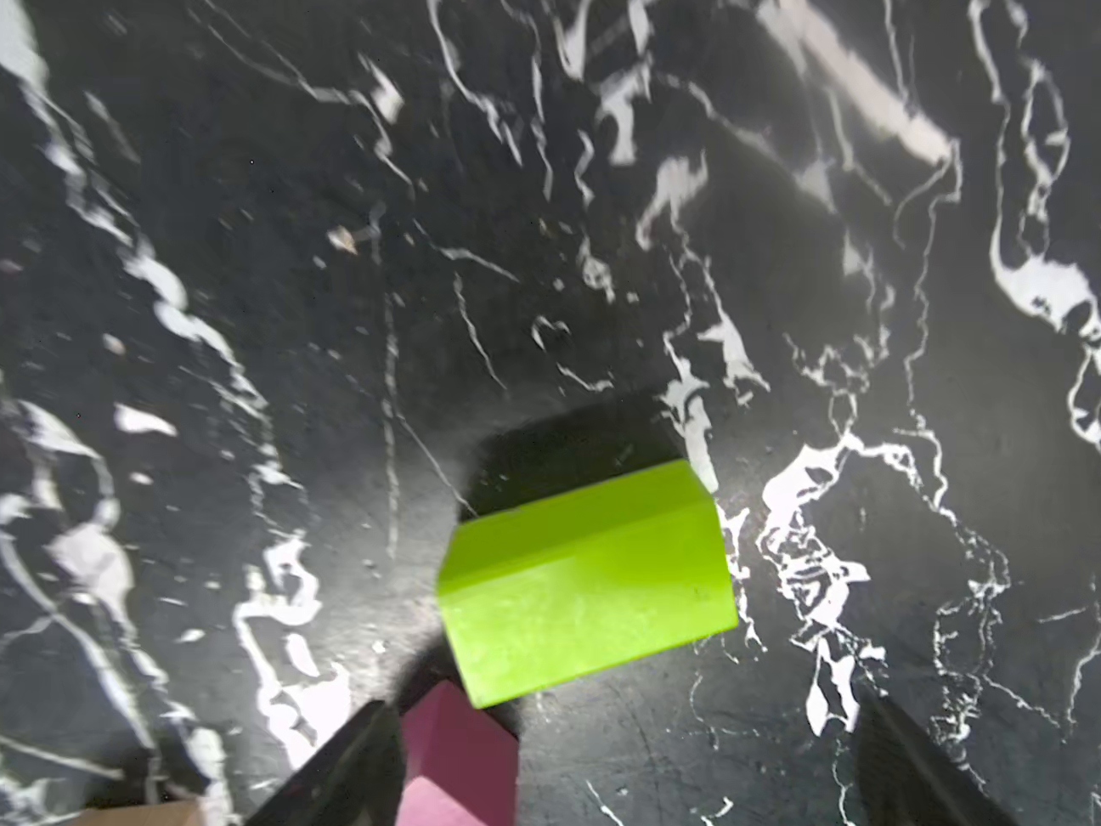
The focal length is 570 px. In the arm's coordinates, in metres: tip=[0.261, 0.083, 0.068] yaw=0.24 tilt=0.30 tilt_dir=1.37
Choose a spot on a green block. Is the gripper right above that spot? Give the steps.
Green block: at (580, 581)
Where the gripper would land: (643, 628)
Error right in the image ≈ -0.013 m
Error up in the image ≈ 0.010 m
Image right, in the arm's axes = (cos(yaw), sin(yaw)) = (cos(0.24), sin(0.24)) = (0.971, 0.238)
Image up, in the arm's axes = (-sin(yaw), cos(yaw)) = (-0.238, 0.971)
Move = error right × image right + error up × image up = -0.013 × (0.971, 0.238) + 0.010 × (-0.238, 0.971) = (-0.015, 0.007) m
Goal = tip + move = (0.261, 0.083) + (-0.015, 0.007) = (0.246, 0.090) m
Distance to move = √((-0.015)² + 0.007²) = 0.017 m
Lined up (within 0.02 m)? 0.017 < 0.02, so yes
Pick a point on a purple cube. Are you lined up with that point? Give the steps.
Purple cube: at (455, 818)
Where the gripper would land: (643, 628)
Error right in the image ≈ -0.041 m
Error up in the image ≈ -0.041 m
Image right, in the arm's axes = (cos(yaw), sin(yaw)) = (cos(0.24), sin(0.24)) = (0.971, 0.238)
Image up, in the arm's axes = (-sin(yaw), cos(yaw)) = (-0.238, 0.971)
Move = error right × image right + error up × image up = -0.041 × (0.971, 0.238) + (-0.041) × (-0.238, 0.971) = (-0.030, -0.050) m
Goal = tip + move = (0.261, 0.083) + (-0.030, -0.050) = (0.231, 0.033) m
Distance to move = √((-0.030)² + (-0.050)²) = 0.058 m
Lined up (within 0.02 m)? 0.058 ≥ 0.02, so no
